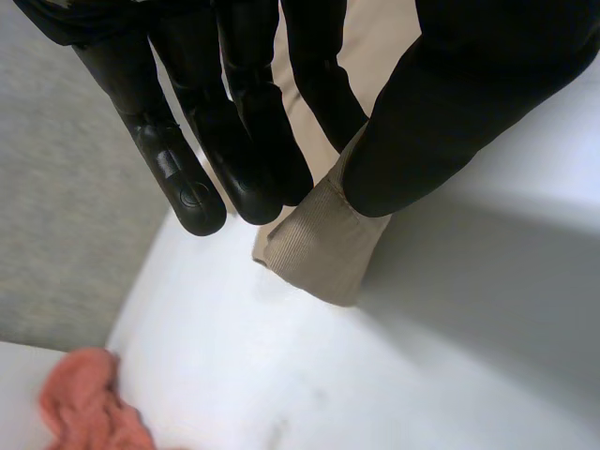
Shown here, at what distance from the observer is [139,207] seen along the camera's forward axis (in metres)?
0.708

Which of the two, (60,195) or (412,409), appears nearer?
(412,409)

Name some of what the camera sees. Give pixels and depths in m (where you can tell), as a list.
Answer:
- orange towel [89, 412]: 0.514 m
- shorts [323, 244]

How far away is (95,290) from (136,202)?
0.186 m

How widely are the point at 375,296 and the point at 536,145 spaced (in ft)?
0.443

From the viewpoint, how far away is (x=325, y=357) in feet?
0.867

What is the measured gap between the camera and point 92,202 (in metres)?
0.669

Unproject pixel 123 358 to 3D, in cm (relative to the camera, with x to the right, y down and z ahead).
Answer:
(-29.7, 21.8, 61.1)

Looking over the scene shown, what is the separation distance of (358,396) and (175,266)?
17.17 inches

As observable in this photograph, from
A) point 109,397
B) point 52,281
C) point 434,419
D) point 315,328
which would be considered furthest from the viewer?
point 52,281

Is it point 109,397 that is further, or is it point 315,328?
point 109,397

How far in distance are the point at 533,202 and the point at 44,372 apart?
74.8cm

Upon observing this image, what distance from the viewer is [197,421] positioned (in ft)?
1.150

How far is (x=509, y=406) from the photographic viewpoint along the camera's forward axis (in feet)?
0.576

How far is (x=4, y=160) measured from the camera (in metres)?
0.595

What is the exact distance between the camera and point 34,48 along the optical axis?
1.906ft

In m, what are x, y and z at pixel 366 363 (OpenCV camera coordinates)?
(0.042, 0.088, 0.239)

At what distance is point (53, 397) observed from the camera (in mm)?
545
